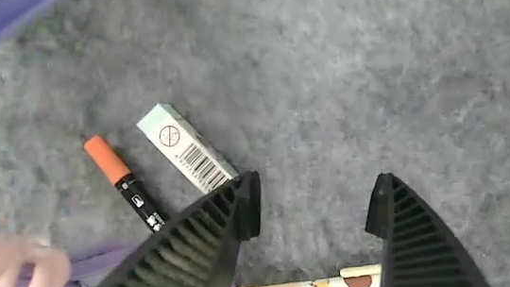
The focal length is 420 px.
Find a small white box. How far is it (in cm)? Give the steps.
Position in the image: (165, 127)
Edges: (173, 163), (200, 136)
Size in pixels = √((200 − 173)² + (163 − 136)²) = 38 px
Physical size ≈ 1.9 cm
Distance = focal length × physical size / size in pixels = 420 × 1.9 / 38 = 21.0 cm
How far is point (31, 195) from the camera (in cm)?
22.4
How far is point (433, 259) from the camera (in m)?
0.094
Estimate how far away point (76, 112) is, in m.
0.226
